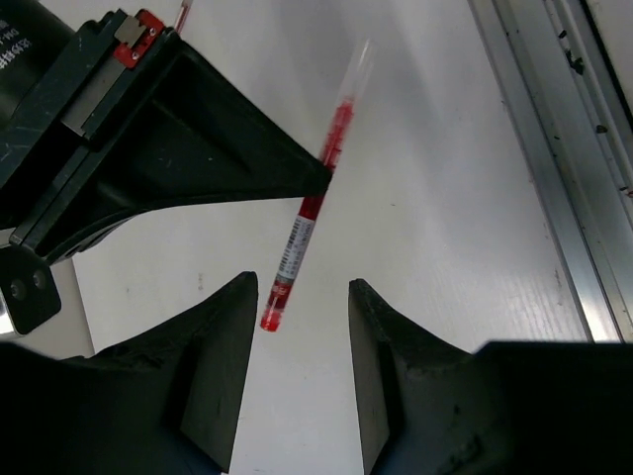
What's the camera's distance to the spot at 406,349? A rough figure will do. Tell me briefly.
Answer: Maybe 8 cm.
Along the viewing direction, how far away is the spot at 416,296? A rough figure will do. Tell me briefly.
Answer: Close to 34 cm.
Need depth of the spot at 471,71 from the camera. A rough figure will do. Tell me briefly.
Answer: Approximately 30 cm.
